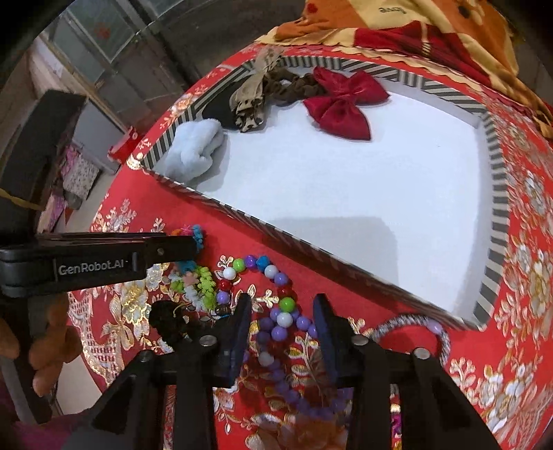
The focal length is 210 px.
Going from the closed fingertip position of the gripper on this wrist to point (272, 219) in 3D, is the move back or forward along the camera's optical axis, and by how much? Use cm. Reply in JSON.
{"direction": "forward", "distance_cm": 3.1}

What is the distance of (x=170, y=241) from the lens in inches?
5.25

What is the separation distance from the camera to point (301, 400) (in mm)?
107

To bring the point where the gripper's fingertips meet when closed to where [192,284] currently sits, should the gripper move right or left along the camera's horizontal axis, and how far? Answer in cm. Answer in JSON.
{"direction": "left", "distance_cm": 6.4}

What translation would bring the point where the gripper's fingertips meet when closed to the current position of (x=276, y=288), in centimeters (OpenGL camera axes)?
(-0.3, 0.7, -1.4)

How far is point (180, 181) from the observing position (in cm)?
17.6

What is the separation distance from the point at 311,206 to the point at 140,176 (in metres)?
0.254

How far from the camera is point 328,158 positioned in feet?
0.545

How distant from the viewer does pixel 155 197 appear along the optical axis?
218 millimetres

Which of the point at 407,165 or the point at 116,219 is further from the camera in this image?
the point at 116,219

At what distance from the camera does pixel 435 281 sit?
4.40 inches

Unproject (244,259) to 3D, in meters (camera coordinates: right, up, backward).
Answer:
(-0.024, -0.009, -0.150)

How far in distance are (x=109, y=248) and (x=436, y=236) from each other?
0.635 feet

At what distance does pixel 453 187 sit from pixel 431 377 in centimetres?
15.0

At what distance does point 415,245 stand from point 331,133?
0.408ft

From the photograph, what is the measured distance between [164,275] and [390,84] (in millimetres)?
317

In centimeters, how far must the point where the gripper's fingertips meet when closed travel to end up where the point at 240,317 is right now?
3.8

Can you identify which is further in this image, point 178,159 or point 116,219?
point 116,219

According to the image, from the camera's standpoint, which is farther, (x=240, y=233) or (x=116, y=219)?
(x=116, y=219)

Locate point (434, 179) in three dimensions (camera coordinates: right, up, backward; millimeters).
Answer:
(127, 54, -133)

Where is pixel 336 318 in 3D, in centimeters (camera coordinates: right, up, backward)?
(2.7, -3.5, -9.4)

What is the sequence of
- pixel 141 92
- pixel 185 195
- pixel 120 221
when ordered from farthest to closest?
1. pixel 141 92
2. pixel 120 221
3. pixel 185 195

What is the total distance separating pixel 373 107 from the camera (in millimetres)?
175

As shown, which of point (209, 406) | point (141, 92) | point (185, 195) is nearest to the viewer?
point (209, 406)

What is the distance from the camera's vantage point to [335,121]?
0.536ft

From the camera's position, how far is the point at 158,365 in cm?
6.5

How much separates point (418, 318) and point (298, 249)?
89mm
